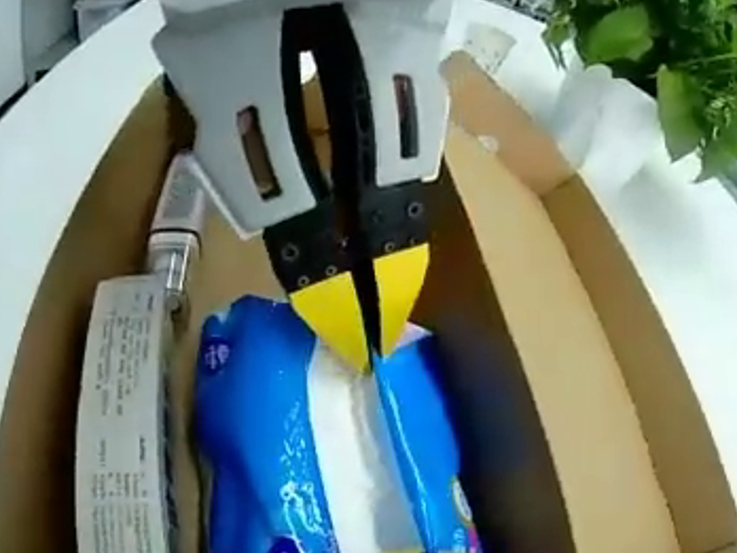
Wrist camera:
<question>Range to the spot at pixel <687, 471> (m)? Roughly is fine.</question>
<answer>Around 0.18 metres</answer>
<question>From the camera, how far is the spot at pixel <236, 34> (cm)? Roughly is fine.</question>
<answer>Around 9 centimetres</answer>
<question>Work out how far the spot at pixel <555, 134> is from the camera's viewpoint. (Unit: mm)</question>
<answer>Around 497 millimetres</answer>
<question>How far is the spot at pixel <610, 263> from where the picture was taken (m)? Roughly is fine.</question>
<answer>Around 0.28 metres</answer>
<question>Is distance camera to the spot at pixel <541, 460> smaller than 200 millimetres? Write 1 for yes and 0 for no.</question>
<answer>1</answer>
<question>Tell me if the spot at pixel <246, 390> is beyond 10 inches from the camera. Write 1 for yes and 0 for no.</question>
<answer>0</answer>
